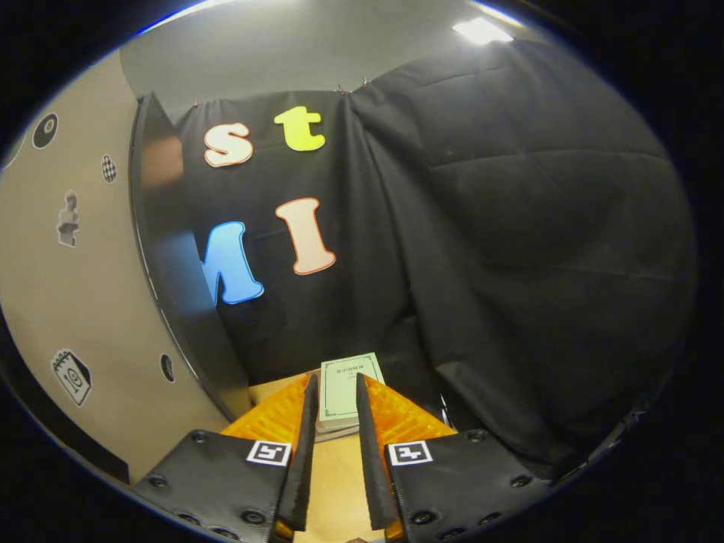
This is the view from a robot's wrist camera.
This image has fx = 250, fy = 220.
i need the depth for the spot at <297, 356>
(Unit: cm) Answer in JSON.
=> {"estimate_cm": 85.2}
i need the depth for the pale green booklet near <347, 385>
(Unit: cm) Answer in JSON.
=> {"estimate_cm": 53.2}
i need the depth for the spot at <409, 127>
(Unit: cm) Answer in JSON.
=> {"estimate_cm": 70.3}
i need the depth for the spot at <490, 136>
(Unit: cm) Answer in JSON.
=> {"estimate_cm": 51.1}
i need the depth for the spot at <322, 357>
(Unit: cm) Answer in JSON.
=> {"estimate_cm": 89.5}
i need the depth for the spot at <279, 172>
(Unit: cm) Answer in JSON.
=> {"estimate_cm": 79.2}
